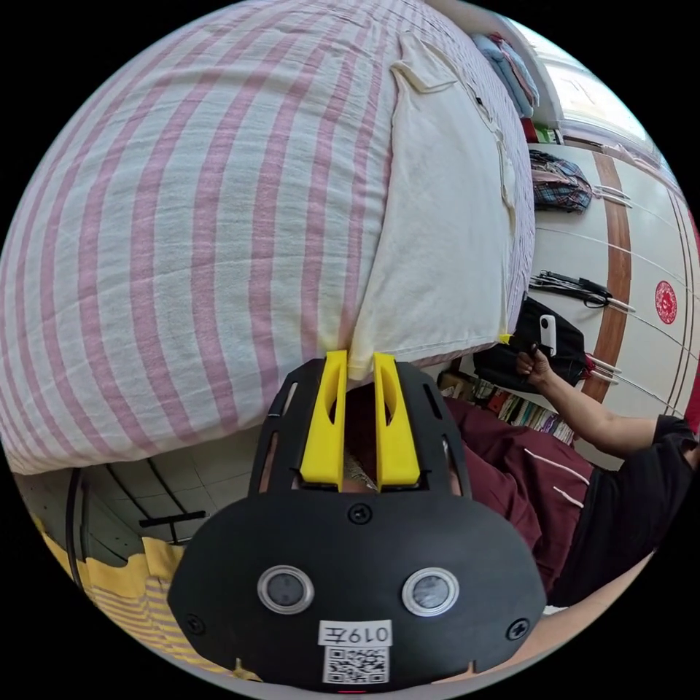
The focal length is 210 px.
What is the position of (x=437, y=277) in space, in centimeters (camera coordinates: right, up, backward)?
(13.1, 11.9, -28.9)

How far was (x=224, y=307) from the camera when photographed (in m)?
0.134

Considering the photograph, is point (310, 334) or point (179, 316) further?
point (310, 334)

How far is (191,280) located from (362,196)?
0.582 feet

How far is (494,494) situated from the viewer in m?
0.292

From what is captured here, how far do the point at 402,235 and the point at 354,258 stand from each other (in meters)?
0.081

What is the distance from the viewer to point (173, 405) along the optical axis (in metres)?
0.123

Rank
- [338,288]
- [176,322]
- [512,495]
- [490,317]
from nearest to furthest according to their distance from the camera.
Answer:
1. [176,322]
2. [338,288]
3. [512,495]
4. [490,317]

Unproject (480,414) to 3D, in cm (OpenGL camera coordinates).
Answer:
(49.6, -23.2, -68.6)

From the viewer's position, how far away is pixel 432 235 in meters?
0.257

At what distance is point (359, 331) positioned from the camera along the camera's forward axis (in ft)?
0.731

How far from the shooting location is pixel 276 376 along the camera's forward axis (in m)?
0.186

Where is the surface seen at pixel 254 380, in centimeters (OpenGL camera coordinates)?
(-8.8, -2.4, -17.1)

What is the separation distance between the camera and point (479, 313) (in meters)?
0.447

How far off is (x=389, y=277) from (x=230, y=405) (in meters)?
0.215

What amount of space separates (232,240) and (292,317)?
8.1cm

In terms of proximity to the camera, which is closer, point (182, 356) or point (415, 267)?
point (182, 356)

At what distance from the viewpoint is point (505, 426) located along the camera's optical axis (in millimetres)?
597

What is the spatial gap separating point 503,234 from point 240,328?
2.441 ft

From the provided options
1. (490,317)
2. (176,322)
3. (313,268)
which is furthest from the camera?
(490,317)

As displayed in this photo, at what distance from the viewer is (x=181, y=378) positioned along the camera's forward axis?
12.3cm

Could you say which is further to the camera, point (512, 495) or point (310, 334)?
point (512, 495)

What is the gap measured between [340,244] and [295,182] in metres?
0.071
